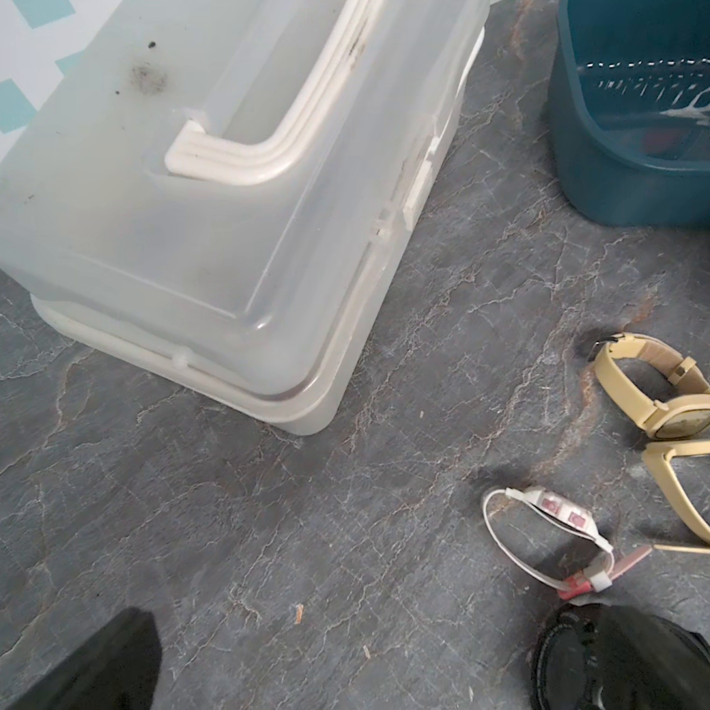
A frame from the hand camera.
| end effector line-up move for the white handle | 0.07 metres left, 0.08 metres up |
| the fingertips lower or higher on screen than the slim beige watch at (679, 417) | lower |
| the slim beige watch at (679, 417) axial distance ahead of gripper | 0.14 metres |
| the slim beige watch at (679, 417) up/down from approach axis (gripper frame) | 0.04 metres down |
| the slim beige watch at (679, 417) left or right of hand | right |
